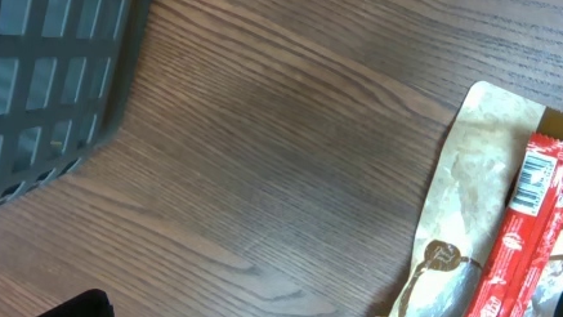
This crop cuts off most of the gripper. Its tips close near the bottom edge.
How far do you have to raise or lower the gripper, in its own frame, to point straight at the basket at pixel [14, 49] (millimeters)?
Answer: up 40 mm
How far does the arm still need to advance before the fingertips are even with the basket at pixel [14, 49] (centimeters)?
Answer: roughly 10.5 cm
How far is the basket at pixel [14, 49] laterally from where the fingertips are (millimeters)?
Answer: left 128 mm
